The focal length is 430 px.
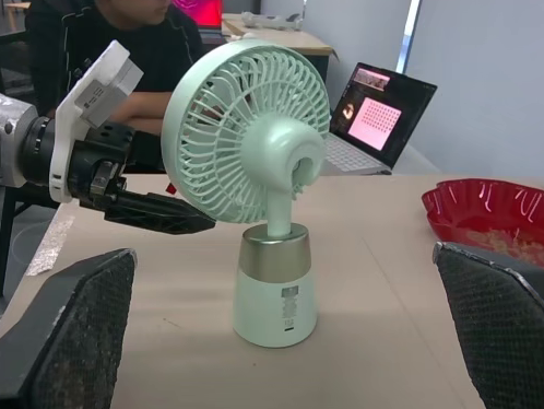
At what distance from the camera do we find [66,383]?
0.202 feet

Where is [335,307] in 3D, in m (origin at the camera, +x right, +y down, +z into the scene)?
(0.063, 0.103, 0.428)

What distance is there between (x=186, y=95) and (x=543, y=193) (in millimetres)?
540

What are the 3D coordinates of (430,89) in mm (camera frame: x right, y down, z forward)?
(349, -253, 972)

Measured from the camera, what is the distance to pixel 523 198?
0.61 m

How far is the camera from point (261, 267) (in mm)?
350

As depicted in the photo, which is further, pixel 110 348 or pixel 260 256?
pixel 260 256

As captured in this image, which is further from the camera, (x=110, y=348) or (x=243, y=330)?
(x=243, y=330)

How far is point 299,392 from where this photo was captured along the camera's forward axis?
33.8 cm

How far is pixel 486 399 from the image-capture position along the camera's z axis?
0.269ft

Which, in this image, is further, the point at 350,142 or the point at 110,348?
the point at 350,142

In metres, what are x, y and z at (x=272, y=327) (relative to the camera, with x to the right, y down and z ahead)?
(0.000, 0.104, 0.362)

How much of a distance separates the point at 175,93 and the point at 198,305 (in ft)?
0.69

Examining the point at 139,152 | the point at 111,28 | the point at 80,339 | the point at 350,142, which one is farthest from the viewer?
the point at 350,142

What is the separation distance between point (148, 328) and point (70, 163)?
16.9 cm

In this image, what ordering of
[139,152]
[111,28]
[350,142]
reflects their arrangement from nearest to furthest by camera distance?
1. [139,152]
2. [111,28]
3. [350,142]

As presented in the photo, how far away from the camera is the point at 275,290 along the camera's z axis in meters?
0.35

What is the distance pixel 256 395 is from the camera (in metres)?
0.33

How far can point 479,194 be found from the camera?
24.47 inches

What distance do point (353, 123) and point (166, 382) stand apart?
928 mm

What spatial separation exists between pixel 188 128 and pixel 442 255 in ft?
0.73

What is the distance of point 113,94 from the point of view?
27.0cm

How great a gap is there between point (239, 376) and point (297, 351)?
5.8 centimetres
